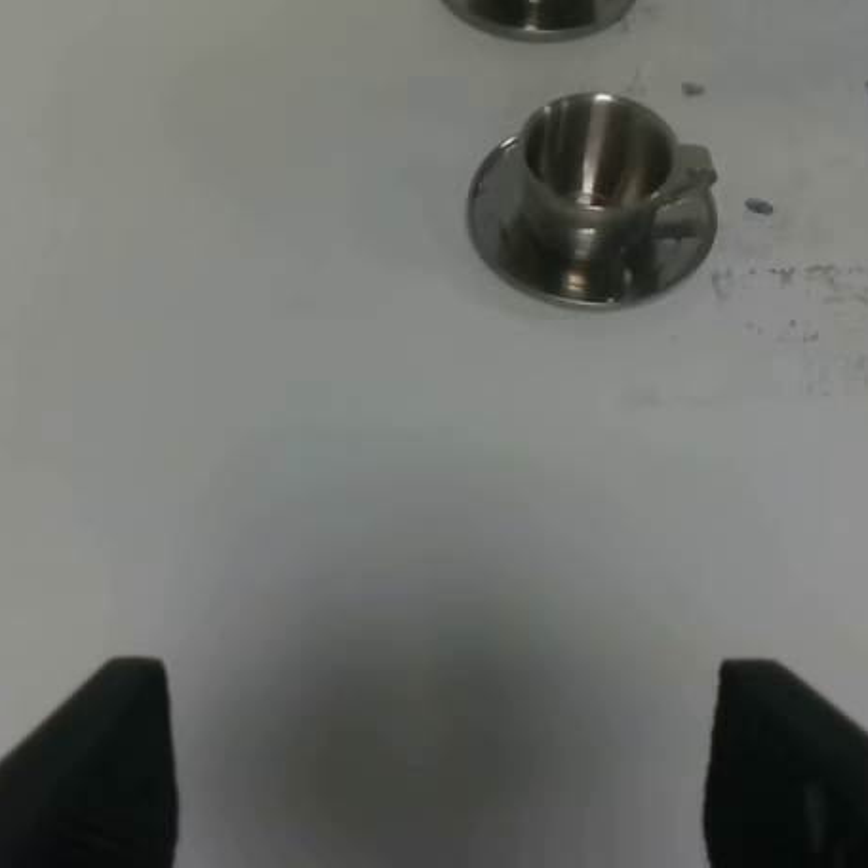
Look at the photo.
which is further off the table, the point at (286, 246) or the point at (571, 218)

The point at (571, 218).

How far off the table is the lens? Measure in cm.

34.8 cm.

